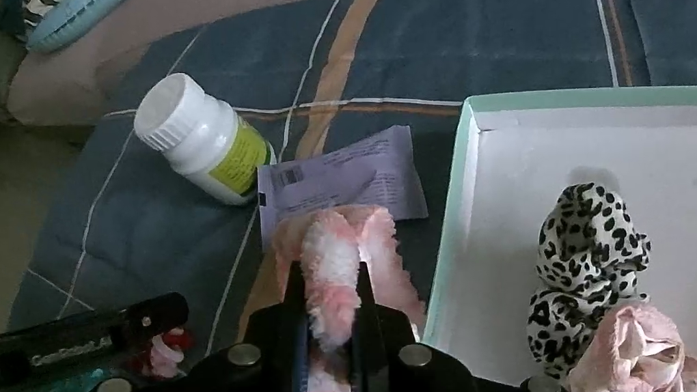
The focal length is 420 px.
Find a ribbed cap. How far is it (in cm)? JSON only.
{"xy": [167, 114], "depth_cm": 23.6}
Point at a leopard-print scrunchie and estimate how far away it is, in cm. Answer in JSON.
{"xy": [581, 269], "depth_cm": 13.4}
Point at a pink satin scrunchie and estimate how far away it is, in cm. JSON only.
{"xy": [650, 385], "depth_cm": 9.2}
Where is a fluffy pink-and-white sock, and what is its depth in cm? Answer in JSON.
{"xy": [331, 281], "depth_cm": 10.5}
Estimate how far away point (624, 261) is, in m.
0.128
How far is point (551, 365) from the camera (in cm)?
14.2
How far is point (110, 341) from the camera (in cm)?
14.2
